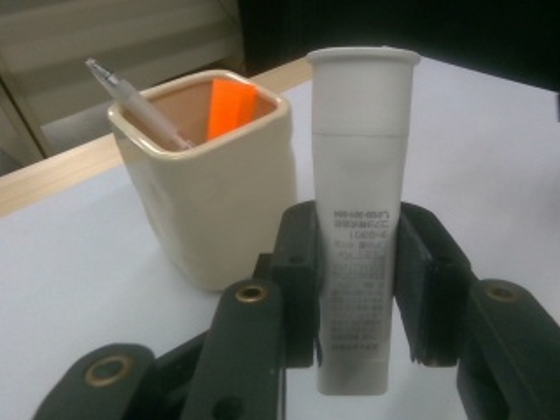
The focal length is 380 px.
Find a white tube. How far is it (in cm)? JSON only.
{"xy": [363, 74], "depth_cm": 8.1}
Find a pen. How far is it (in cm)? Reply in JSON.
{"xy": [116, 84], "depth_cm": 19.6}
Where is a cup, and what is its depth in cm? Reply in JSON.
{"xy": [216, 188], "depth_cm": 18.5}
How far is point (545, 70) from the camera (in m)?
0.641
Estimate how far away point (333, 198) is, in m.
0.090
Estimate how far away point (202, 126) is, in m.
0.250
